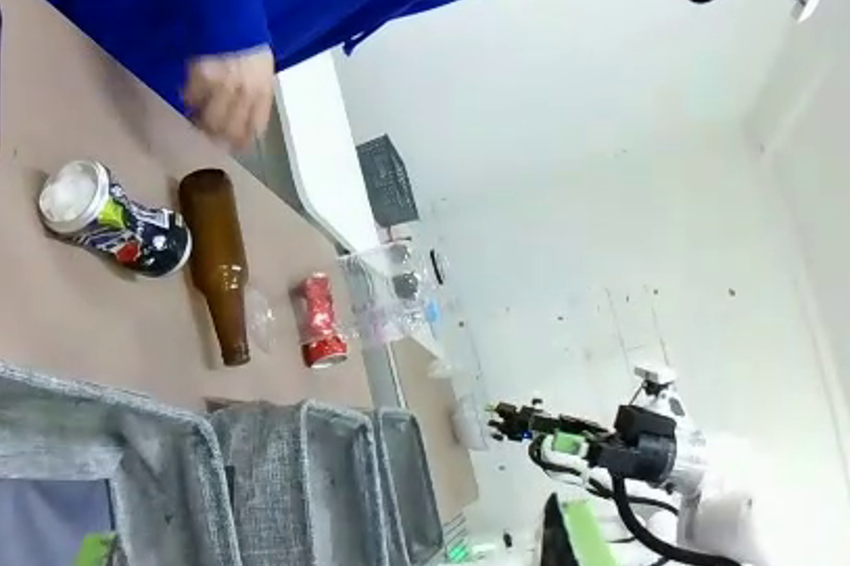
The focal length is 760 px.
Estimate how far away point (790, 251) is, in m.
3.128
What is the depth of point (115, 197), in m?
0.507
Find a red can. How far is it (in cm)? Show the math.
Pixel: (324, 347)
Edge pixels: (320, 274), (326, 365)
Size in the image = sqrt((326 - 320)^2 + (365 - 274)^2) = 91 px
True size: about 12.9 cm
Depth = focal length * true size / size in the image = 760 * 12.9 / 91 = 107.7 cm
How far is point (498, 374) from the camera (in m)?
3.655
